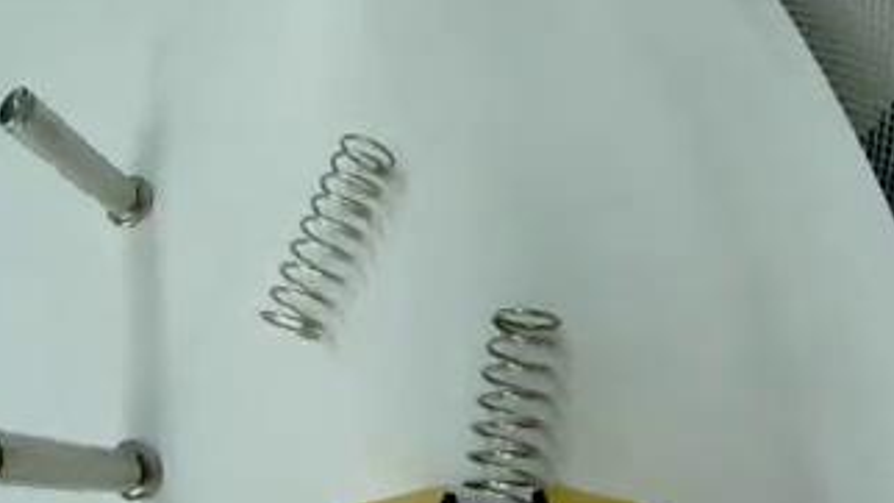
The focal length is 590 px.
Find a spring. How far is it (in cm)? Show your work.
Location: (515, 396)
Edge pixels: (477, 419), (556, 435)
Size in pixels = sqrt((556 - 477)^2 + (435 - 419)^2) = 81 px
True size: about 1.8 cm
Depth = focal length * true size / size in pixels = 590 * 1.8 / 81 = 13.1 cm
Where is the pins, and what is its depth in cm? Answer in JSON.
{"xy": [62, 462], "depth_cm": 9.7}
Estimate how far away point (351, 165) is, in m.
0.16
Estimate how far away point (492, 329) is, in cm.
13.8
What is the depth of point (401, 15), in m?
0.18
